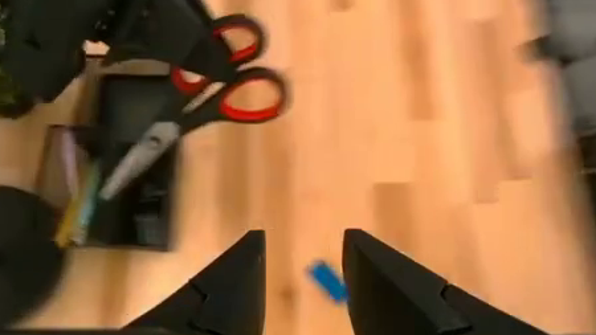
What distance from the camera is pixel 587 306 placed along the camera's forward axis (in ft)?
1.546

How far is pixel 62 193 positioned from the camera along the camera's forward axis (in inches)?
17.78

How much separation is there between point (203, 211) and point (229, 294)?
40.9cm

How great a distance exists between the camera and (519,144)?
1.716 feet

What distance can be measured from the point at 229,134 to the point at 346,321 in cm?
24.1

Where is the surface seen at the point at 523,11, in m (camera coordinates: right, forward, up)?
(0.295, 0.584, 0.205)

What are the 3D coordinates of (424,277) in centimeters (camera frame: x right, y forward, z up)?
(2.3, 7.9, -2.0)

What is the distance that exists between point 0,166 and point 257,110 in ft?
0.978

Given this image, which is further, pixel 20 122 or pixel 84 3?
pixel 20 122

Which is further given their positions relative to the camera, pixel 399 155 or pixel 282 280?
pixel 399 155

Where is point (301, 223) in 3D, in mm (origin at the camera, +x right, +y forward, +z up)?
(2, 471, -61)

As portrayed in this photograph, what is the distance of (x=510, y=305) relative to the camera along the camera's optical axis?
18.27 inches

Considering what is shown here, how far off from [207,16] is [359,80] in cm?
29.8

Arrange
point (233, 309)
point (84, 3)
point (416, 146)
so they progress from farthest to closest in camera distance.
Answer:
point (416, 146)
point (84, 3)
point (233, 309)

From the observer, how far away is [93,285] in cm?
43.0

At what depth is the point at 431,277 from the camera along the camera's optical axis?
78 millimetres

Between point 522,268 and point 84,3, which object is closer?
point 84,3

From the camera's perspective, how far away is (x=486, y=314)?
0.216 ft

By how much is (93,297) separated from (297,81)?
0.333 m

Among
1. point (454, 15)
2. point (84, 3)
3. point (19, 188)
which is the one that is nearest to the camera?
point (84, 3)

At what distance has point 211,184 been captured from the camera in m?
0.475

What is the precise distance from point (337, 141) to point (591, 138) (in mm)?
277

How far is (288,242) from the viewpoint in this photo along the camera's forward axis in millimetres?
463
